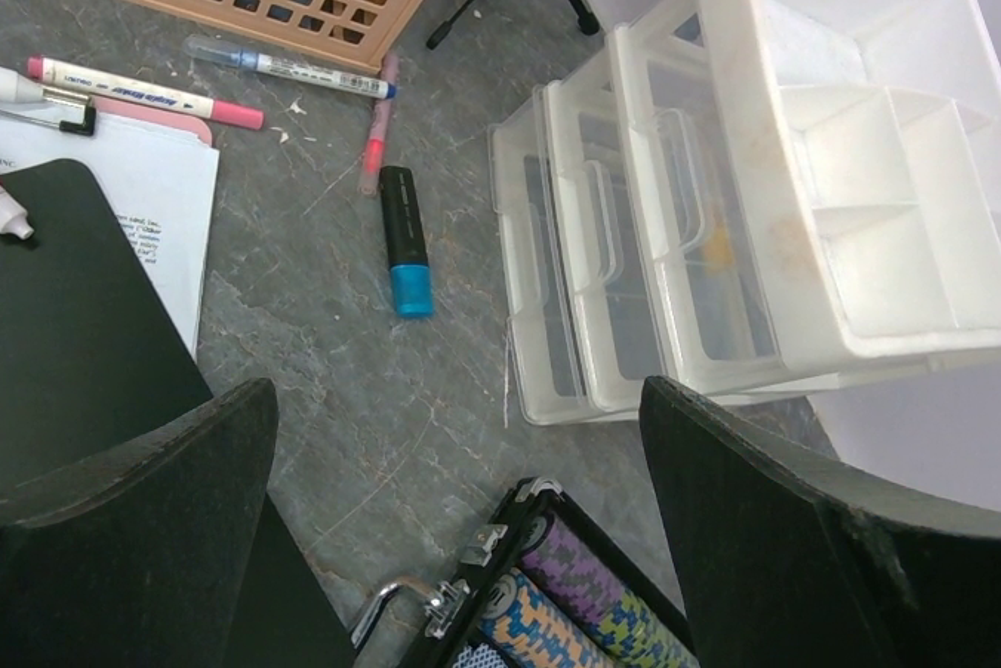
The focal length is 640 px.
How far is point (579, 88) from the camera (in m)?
0.431
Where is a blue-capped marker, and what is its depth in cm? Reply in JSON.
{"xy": [400, 209], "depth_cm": 42.7}
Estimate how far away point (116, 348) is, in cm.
32.4
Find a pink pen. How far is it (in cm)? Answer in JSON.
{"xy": [373, 151], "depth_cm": 43.2}
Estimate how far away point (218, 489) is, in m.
0.112
